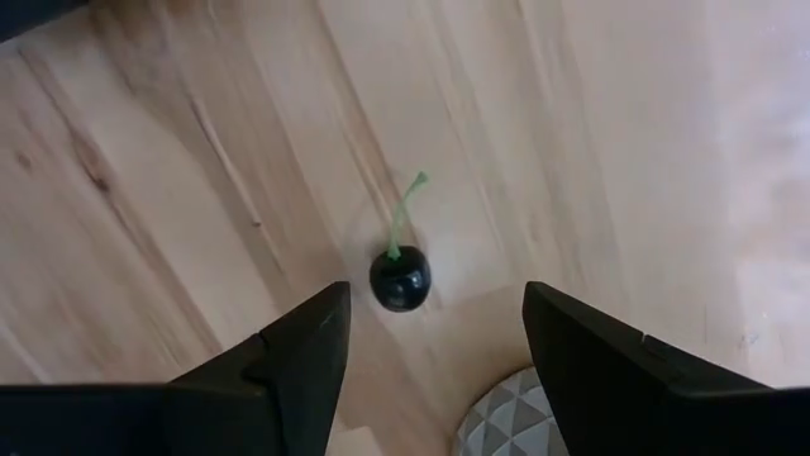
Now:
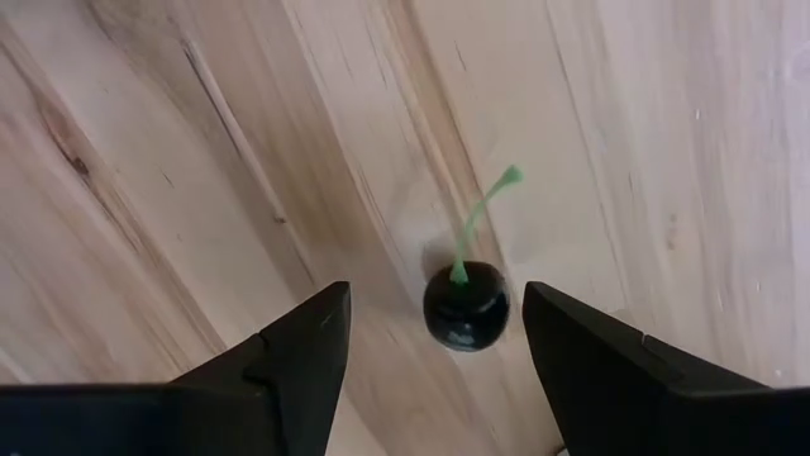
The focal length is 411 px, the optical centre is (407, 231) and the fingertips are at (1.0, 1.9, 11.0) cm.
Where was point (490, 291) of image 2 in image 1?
[416, 266]
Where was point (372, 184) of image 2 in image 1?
[323, 193]
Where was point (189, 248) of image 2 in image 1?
[185, 250]
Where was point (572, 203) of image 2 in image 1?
[464, 202]
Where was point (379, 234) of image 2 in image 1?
[329, 232]
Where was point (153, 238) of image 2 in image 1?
[157, 243]
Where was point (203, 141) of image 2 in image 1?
[199, 167]
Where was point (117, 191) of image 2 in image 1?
[129, 205]
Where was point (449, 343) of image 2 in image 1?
[388, 306]
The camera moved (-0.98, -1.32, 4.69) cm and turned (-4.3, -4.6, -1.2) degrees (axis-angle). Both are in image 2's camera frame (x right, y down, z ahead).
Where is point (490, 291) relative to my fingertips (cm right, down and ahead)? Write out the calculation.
Same point in image 1: (416, 266)
Lens distortion: small
With the camera's turn undone = (416, 266) rotated by (4.3, 4.6, 1.2) degrees = (449, 236)
Parallax in y = 236 - 291 = -55 px
Pixels from centre = 236 - 231 = 5 px
Depth = (focal length · move down - pixels from centre · move ahead) / parallax = (411 · (-1.32) - 5 · 4.69) / (-55) = (-542.52 - 23.45) / (-55) = -565.97 / (-55) = 10.3 cm
Right of the camera = (x - centre x) · depth / focal length = (490 - 407) · 10.3 / 411 = 2.1 cm
Down from the camera = (y - centre y) · depth / focal length = (291 - 231) · 10.3 / 411 = 1.5 cm
From the fingertips = (right, down, depth) - fingertips = (2.1, 1.5, 10.3) - (1.0, 1.9, 11.0) = (1.1, -0.4, -0.7) cm
If I closed now, would that point be between the fingertips? yes
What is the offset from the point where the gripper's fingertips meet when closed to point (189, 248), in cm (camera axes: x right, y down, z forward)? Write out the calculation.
Same point in image 1: (185, 250)
Lens distortion: small
With the camera's turn undone = (185, 250) rotated by (4.3, 4.6, 1.2) degrees = (226, 215)
Parallax in x = 226 - 189 = 37 px
Pixels from centre = 226 - 407 = -181 px
Depth = (focal length · move right - pixels from centre · move ahead) / parallax = (411 · (-0.98) - (-181) · 4.69) / 37 = (-402.78 - (-848.89)) / 37 = 446.11 / 37 = 12.1 cm
Right of the camera = (x - centre x) · depth / focal length = (189 - 407) · 12.1 / 411 = -6.4 cm
Down from the camera = (y - centre y) · depth / focal length = (248 - 231) · 12.1 / 411 = 0.5 cm
From the fingertips = (right, down, depth) - fingertips = (-6.4, 0.5, 12.1) - (1.0, 1.9, 11.0) = (-7.4, -1.4, 1.1) cm
If I closed now, would that point be between the fingertips? no
